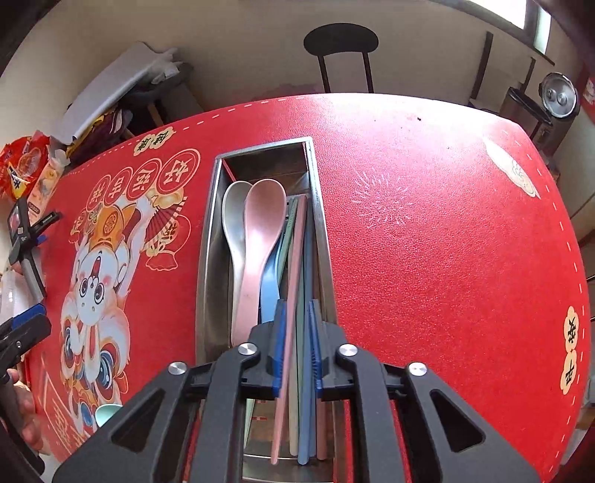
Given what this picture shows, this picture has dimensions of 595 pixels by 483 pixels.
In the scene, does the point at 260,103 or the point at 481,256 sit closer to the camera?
the point at 481,256

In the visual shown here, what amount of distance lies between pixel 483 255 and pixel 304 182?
197mm

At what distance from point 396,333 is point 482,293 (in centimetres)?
9.4

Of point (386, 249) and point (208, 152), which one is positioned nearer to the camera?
point (386, 249)

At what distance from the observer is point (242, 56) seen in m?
0.724

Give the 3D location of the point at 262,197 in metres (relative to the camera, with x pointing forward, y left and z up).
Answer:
(0.195, 0.029, 0.043)

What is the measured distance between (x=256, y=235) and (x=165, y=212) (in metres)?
0.144

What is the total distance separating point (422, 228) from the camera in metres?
0.189

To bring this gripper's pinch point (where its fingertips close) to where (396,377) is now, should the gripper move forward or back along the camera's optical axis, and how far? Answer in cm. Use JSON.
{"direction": "back", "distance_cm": 6.0}

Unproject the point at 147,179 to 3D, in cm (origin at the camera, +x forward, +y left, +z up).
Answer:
(28.3, 22.5, 10.3)

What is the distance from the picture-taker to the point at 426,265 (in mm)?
175

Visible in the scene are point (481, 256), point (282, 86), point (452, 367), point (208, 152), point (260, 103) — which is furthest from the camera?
point (282, 86)

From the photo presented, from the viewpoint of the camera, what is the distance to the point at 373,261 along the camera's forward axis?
18.5cm

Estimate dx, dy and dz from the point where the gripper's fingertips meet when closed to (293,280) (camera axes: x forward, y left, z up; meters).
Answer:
(0.042, 0.002, 0.011)

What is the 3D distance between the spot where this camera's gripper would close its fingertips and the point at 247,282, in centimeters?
5.3

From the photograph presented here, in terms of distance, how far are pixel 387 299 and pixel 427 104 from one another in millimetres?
309

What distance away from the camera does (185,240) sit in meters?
0.224

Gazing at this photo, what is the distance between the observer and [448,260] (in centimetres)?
17.3

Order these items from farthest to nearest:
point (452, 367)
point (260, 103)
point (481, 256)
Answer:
point (260, 103) → point (481, 256) → point (452, 367)

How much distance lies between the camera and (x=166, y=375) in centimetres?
6.0

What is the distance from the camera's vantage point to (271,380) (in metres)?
0.069

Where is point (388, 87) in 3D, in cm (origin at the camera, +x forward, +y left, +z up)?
(83.6, -44.7, 77.1)

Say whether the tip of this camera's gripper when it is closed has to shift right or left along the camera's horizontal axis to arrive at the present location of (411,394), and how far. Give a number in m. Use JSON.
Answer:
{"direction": "right", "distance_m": 0.037}

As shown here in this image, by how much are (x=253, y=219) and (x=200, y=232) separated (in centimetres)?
7.0

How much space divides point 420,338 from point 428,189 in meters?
0.147

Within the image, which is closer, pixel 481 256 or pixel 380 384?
pixel 380 384

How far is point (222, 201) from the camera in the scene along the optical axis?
0.650 feet
